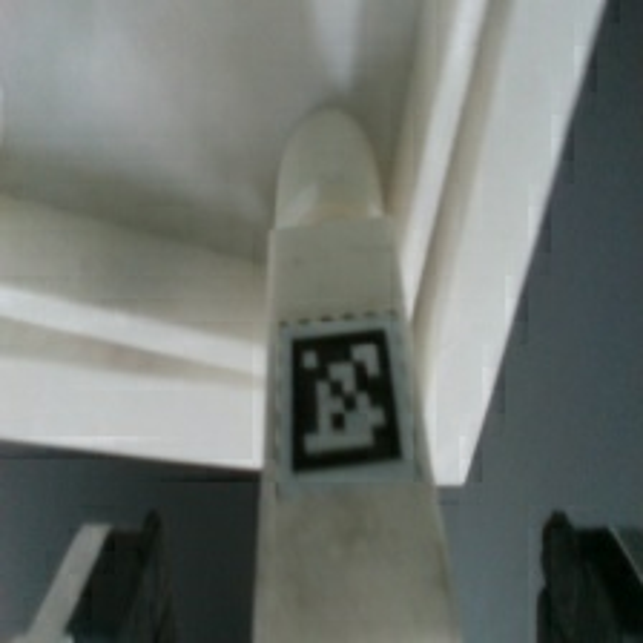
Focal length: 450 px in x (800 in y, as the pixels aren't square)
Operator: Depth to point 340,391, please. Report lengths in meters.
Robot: 0.088 m
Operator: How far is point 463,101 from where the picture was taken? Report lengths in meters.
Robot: 0.113 m
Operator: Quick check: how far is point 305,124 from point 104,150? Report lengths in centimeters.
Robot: 6.4 cm
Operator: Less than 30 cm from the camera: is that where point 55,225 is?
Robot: yep
